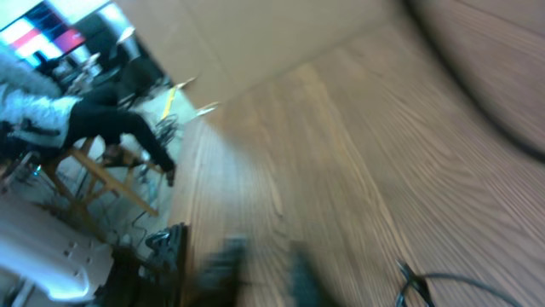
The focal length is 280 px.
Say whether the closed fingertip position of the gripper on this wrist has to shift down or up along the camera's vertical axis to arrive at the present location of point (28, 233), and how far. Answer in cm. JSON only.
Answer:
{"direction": "down", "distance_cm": 4.9}

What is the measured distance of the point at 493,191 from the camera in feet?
1.167

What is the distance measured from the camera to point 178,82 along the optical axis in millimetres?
780

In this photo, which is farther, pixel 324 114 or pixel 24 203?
pixel 324 114

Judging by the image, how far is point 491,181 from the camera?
1.199 ft

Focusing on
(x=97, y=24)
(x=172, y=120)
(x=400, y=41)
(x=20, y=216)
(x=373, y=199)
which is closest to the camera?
(x=20, y=216)

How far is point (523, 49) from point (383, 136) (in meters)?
0.288

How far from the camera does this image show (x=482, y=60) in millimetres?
509

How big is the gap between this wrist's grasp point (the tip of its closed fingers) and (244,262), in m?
0.387

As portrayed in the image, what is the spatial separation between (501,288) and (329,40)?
0.665 m

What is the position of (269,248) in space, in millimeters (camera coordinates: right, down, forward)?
(-1, 157, 448)

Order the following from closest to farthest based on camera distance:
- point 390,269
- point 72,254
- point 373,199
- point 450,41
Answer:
point 72,254 < point 390,269 < point 373,199 < point 450,41

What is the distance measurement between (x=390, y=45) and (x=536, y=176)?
16.99 inches

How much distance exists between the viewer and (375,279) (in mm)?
350

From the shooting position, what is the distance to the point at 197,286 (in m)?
0.461

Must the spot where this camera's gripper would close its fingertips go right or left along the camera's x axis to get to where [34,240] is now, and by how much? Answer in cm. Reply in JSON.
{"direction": "left", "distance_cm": 24.7}

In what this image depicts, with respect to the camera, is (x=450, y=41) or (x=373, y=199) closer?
(x=373, y=199)

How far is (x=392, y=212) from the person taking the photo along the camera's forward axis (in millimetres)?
397

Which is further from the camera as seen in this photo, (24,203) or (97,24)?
(97,24)

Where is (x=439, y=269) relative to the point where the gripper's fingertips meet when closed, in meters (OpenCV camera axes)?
(0.203, 0.105, 0.232)

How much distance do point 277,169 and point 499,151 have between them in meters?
0.356

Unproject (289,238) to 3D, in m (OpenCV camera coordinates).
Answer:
(0.030, 0.139, 0.443)

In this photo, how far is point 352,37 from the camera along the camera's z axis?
762 millimetres

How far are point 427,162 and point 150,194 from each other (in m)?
2.039

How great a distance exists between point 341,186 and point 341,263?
0.129 meters

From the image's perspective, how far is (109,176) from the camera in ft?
6.066

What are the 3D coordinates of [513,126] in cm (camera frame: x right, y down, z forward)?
(35.6, -3.7, 40.1)
